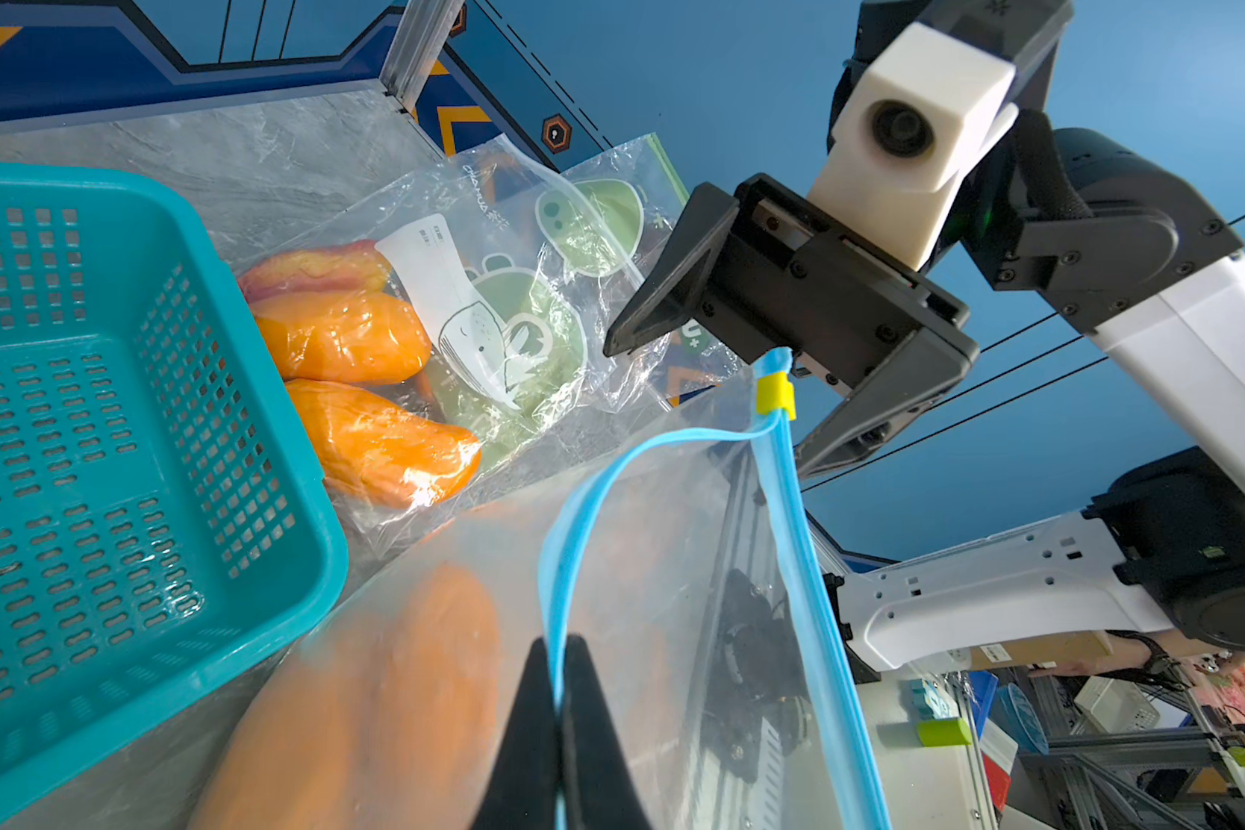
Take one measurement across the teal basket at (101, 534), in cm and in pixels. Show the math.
Real size ≈ 27.0 cm
Opposite edges: (104, 172), (104, 757)
Size in the image = 757 − 172 = 585 px
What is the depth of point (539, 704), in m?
0.075
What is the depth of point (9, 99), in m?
0.375
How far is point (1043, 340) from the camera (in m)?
0.575
